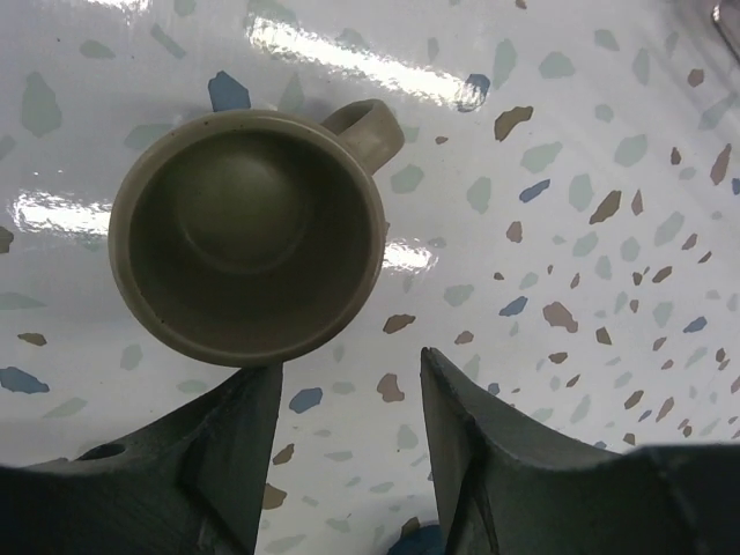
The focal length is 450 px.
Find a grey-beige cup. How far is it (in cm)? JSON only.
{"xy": [249, 231], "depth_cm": 15.6}
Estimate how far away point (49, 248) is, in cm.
14.3
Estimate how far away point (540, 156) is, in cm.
19.3
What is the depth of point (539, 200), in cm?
20.2
